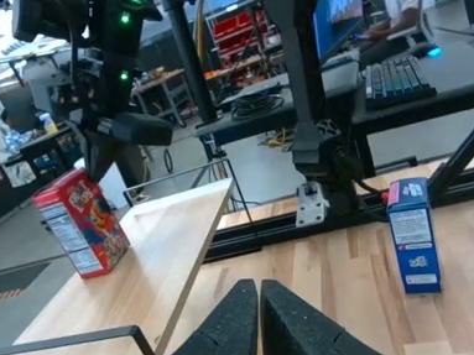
the red cereal box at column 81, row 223 lateral side relative to the gripper: Left.
the red cereal box forward separation from the fingertips along the tool axis: 35 cm.
